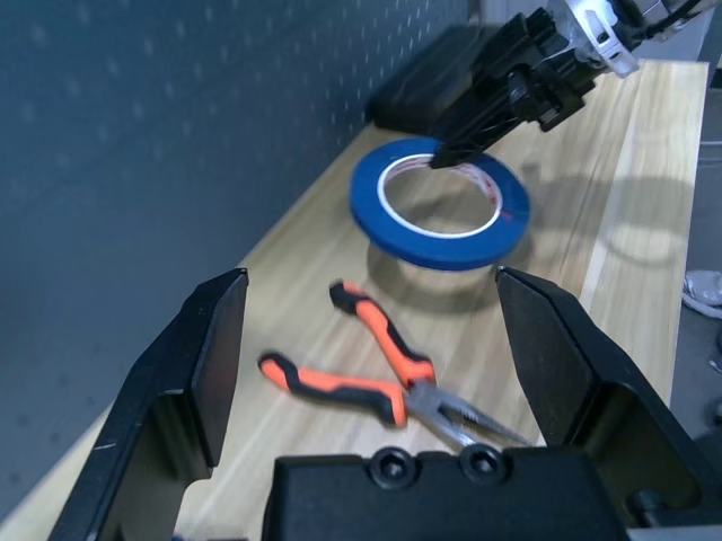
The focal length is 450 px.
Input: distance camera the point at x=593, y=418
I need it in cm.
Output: Somewhere near 8.6cm.
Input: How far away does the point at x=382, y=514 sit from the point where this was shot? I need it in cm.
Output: The point at x=382, y=514 sits about 5.6cm away.
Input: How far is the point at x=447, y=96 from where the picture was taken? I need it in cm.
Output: Around 50.8cm.
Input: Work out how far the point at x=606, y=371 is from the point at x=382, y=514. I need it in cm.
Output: I'd say 5.2cm.
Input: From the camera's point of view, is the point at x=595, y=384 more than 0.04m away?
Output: yes
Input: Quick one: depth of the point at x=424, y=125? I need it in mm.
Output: Approximately 492mm.
